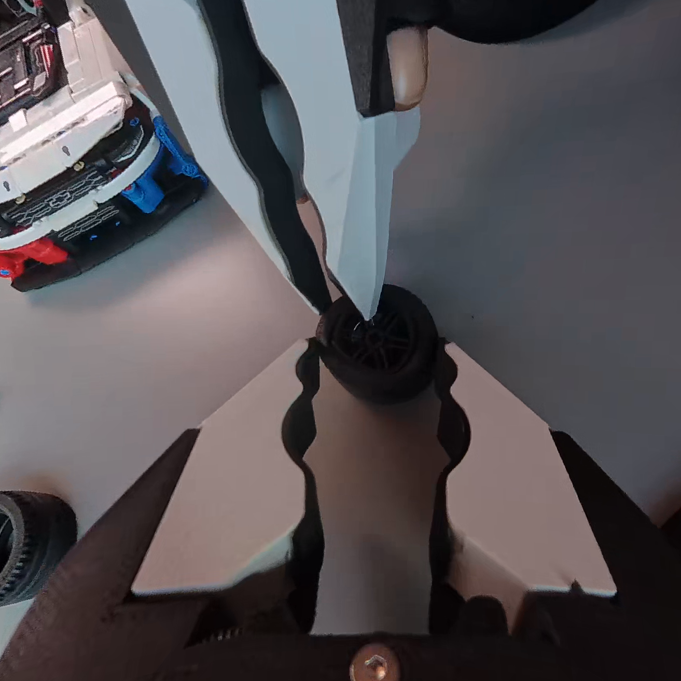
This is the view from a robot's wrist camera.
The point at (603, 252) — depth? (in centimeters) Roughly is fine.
16 centimeters
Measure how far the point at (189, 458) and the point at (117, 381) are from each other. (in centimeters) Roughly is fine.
14 centimeters
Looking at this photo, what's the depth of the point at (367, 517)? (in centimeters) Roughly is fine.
15 centimeters
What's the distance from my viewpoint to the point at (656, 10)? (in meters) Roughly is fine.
0.20 meters
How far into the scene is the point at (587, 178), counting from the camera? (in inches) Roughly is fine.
7 inches
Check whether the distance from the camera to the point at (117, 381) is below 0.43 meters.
Yep
